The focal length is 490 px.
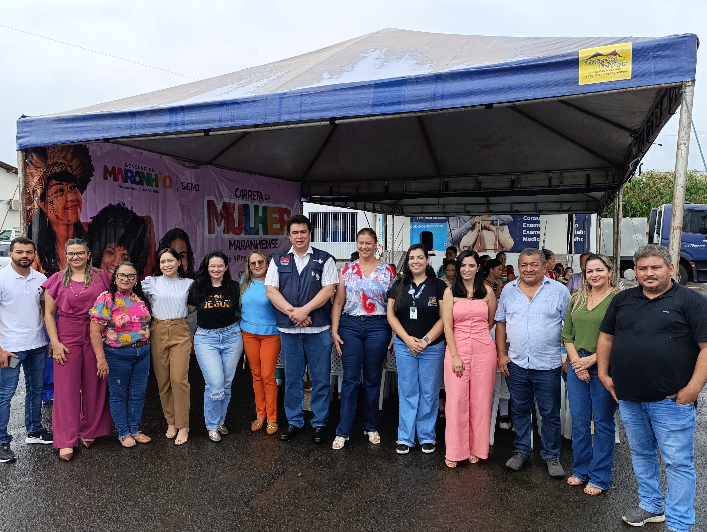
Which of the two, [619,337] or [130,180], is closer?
[619,337]

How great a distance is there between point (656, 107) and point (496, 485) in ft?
10.8

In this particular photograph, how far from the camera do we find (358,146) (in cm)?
708

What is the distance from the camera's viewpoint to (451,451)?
11.4 ft

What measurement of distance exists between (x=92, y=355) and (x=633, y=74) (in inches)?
163

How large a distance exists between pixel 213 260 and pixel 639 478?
3.22 metres

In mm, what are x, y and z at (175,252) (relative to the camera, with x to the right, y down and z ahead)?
(-1436, -109, 3914)

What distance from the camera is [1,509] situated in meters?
2.94

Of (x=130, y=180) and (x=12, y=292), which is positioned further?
(x=130, y=180)

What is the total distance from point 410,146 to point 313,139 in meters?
1.38

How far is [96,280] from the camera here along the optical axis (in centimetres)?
372

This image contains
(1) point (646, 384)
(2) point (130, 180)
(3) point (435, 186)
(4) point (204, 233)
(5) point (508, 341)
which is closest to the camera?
(1) point (646, 384)

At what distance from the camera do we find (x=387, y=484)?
3.22 meters

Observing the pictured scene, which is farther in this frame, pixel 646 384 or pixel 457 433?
pixel 457 433

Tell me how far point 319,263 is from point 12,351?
2357mm

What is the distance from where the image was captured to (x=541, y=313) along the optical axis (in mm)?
3270

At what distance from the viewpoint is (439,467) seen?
348 centimetres

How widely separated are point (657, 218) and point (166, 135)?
610 inches

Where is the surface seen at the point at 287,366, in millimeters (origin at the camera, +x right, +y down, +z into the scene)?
(-534, 815, 3916)

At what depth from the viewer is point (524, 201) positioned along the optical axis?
1028cm

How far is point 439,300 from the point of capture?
3581 millimetres

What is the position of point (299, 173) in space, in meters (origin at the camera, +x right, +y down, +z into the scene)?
(-0.93, -1.58, 8.28)

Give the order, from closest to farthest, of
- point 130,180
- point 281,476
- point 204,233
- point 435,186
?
1. point 281,476
2. point 130,180
3. point 204,233
4. point 435,186
